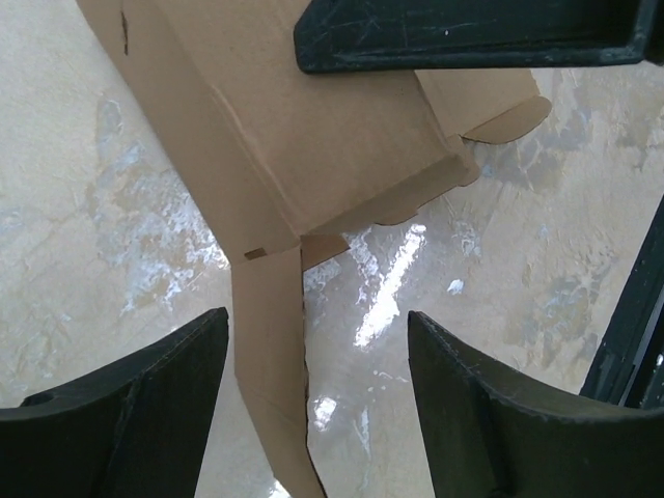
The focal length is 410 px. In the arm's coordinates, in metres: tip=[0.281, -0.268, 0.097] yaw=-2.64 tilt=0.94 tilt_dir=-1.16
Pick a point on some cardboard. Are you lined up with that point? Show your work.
Cardboard: at (292, 160)
Going straight down, the gripper lands at: (304, 308)
Error right in the image ≈ -0.011 m
Error up in the image ≈ 0.051 m
Image right, in the arm's axes = (cos(yaw), sin(yaw)) = (cos(-2.64), sin(-2.64)) = (-0.877, -0.481)
Image up, in the arm's axes = (-sin(yaw), cos(yaw)) = (0.481, -0.877)
Move = error right × image right + error up × image up = -0.011 × (-0.877, -0.481) + 0.051 × (0.481, -0.877) = (0.034, -0.039) m
Goal = tip + move = (0.281, -0.268) + (0.034, -0.039) = (0.315, -0.307) m
Distance to move = √(0.034² + (-0.039)²) = 0.052 m
Lined up (within 0.02 m)? 0.052 ≥ 0.02, so no
